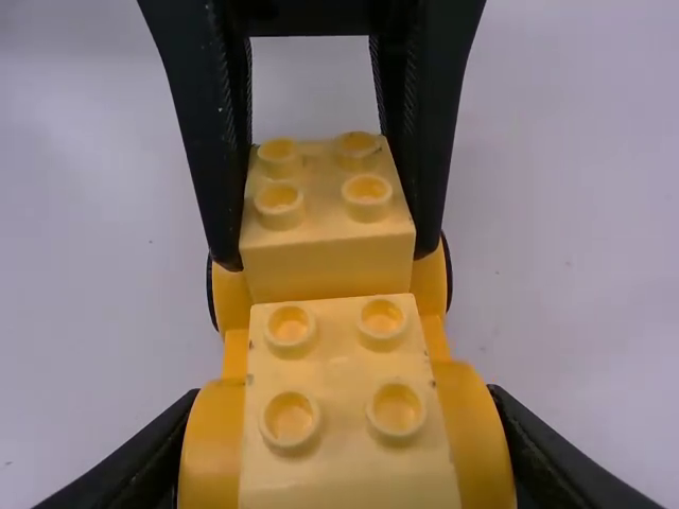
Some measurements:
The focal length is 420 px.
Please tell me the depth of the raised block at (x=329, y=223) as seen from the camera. 8.5 centimetres.
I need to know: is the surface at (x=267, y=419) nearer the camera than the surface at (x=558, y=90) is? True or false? True.
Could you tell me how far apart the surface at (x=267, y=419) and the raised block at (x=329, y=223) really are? 3.9 centimetres.
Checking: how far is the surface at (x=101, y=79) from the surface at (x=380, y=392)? 24.0 centimetres.
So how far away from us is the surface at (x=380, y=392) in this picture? 6.7 centimetres.
